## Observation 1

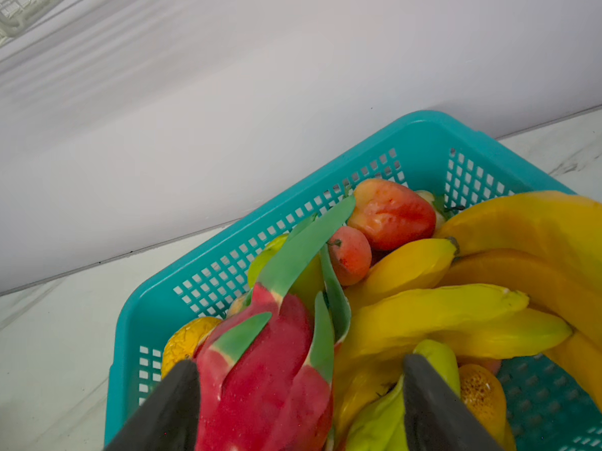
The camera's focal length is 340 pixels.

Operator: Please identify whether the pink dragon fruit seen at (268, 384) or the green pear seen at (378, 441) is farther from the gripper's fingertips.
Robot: green pear
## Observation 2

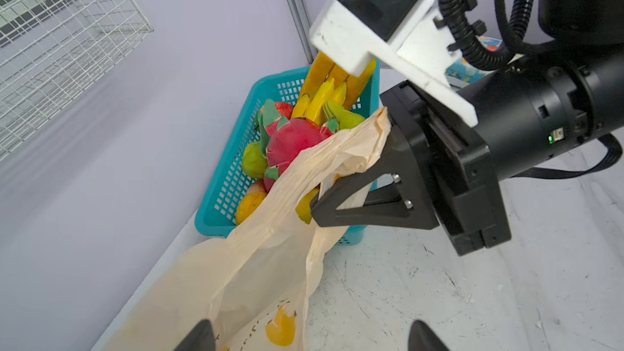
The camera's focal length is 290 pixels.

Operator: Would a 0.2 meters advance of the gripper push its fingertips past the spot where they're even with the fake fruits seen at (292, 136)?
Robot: No
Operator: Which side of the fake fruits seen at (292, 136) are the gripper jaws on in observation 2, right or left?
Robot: right
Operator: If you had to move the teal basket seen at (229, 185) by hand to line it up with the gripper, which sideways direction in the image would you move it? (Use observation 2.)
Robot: right
